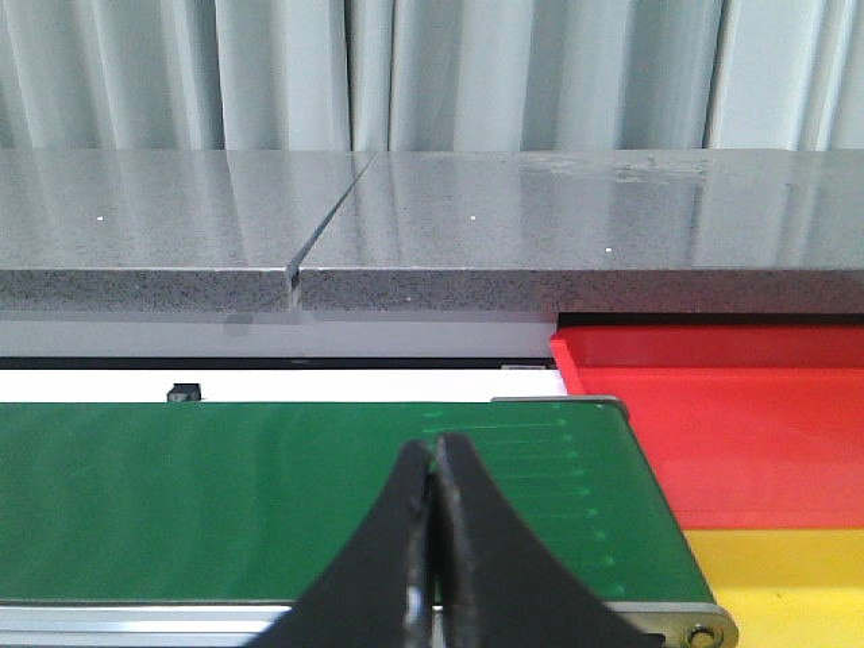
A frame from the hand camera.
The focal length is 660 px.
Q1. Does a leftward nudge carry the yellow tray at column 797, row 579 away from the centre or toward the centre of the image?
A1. Toward the centre

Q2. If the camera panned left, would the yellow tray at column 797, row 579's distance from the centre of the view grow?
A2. Yes

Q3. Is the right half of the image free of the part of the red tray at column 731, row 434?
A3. No

